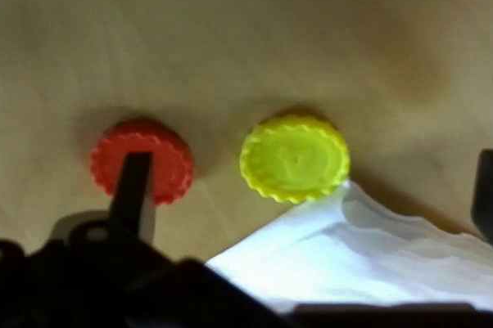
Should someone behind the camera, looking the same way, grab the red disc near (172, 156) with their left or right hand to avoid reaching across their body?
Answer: Left
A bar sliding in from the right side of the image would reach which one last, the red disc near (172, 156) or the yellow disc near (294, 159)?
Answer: The red disc
